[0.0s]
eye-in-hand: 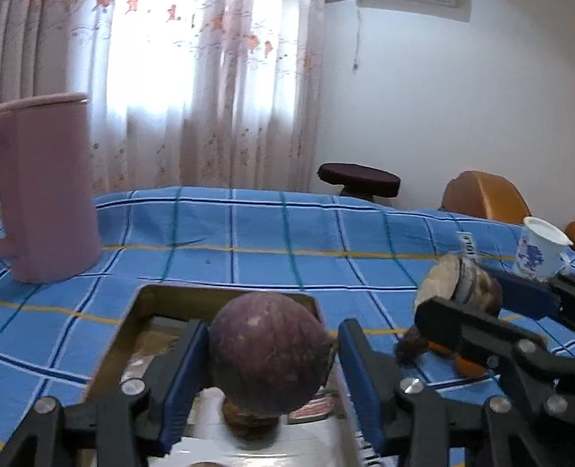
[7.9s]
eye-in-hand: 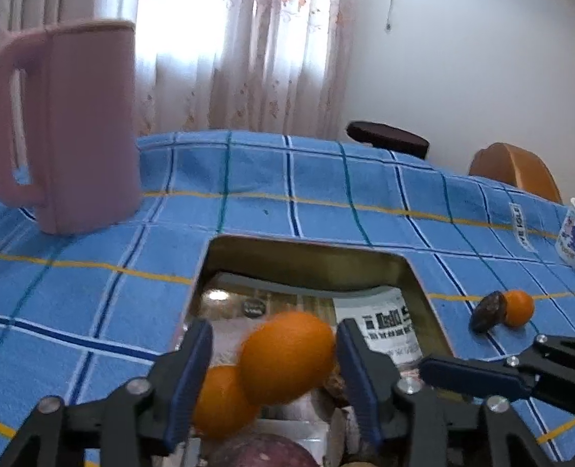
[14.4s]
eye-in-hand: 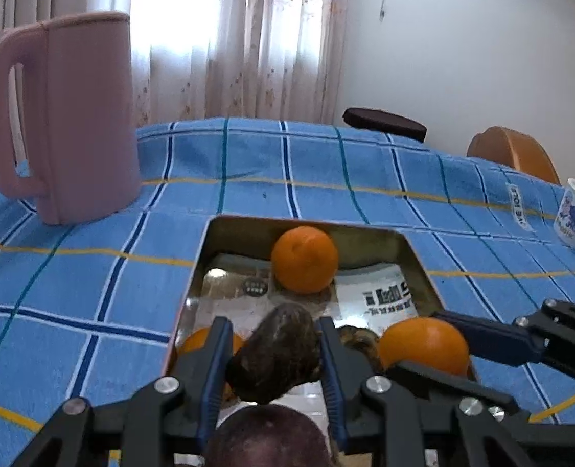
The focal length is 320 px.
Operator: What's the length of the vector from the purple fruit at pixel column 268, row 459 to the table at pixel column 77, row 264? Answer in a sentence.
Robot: They're about 21.8 cm apart.
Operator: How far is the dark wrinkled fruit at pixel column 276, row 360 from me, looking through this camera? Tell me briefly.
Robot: Estimated at 9.0 cm.
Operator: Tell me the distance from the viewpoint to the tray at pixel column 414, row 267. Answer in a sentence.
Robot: I'd say 20.7 cm.
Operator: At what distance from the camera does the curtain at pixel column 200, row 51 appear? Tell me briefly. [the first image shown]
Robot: Somewhere near 120.4 cm.
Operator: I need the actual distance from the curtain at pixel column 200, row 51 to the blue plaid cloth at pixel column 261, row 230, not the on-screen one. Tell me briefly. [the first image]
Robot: About 118.3 cm.
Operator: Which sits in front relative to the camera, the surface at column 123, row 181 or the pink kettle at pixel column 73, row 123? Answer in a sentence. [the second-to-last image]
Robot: The pink kettle at pixel column 73, row 123 is closer.
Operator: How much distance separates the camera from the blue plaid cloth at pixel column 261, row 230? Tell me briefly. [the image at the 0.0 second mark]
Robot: 42.9 cm, roughly.
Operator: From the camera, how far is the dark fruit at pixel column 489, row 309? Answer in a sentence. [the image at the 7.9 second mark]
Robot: I'd estimate 21.0 cm.
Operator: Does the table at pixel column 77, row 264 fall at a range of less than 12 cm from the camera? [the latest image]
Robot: no
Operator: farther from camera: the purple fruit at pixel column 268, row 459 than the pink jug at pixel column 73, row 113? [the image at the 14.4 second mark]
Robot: no
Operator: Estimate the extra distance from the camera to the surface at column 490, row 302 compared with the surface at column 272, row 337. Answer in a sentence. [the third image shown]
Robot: I'd say 14.5 cm.
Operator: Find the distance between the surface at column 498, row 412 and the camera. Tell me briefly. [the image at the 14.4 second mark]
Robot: Close to 7.2 cm.
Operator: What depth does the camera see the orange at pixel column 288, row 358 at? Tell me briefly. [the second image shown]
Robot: Somewhere near 10.3 cm.
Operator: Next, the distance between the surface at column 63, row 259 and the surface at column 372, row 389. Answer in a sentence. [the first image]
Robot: That's roughly 35.7 cm.
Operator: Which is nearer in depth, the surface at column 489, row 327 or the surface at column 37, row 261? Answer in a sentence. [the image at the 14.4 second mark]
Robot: The surface at column 489, row 327 is nearer.
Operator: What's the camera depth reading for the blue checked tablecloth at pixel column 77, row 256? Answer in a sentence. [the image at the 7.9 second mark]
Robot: Its depth is about 23.5 cm.
